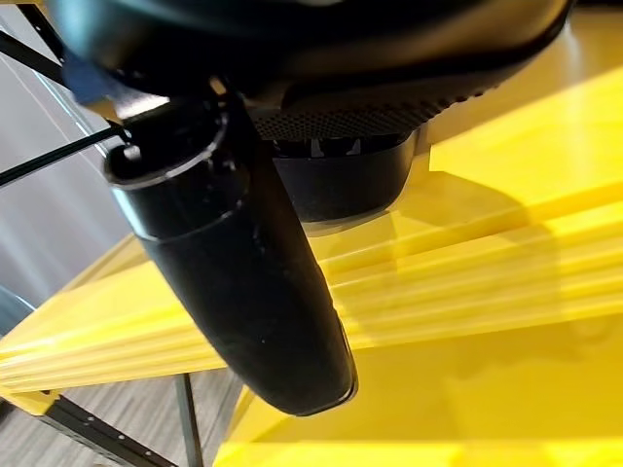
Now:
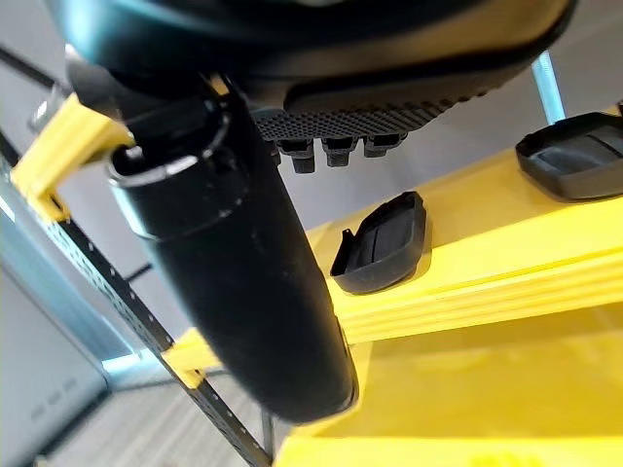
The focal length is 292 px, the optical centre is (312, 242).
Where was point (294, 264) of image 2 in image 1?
on the gripper
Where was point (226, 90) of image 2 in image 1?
on the gripper
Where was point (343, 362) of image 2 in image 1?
on the gripper
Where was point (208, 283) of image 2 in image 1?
on the gripper
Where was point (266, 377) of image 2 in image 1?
on the gripper
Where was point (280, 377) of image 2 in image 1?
on the gripper
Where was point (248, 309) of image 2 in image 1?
on the gripper
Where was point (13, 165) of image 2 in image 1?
out of view
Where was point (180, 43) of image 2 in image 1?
on the gripper
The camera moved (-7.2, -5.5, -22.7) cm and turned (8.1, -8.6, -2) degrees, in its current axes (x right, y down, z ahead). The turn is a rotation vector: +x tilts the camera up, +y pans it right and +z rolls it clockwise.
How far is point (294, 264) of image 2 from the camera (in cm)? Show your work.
Same point in image 1: it moves with the camera, so can't triangulate
Depth by eye ≈ 6.9 cm
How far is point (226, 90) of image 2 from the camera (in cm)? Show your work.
Same point in image 1: it moves with the camera, so can't triangulate
Depth by eye ≈ 5.6 cm
